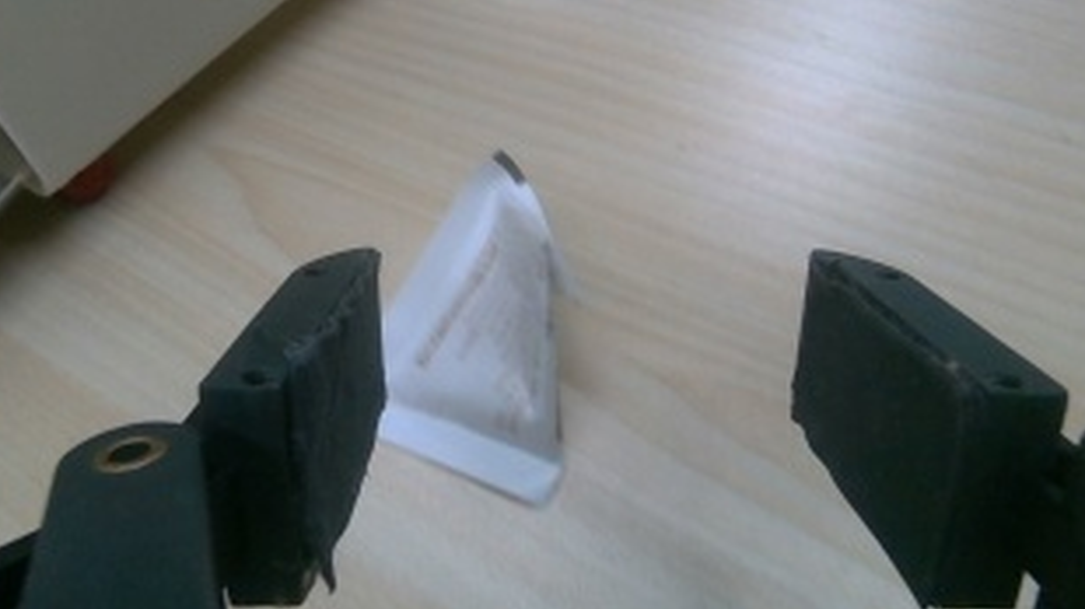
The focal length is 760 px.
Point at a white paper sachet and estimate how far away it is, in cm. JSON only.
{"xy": [467, 323], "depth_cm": 15.8}
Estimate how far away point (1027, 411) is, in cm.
6.6
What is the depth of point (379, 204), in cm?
19.5
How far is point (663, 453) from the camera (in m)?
0.15
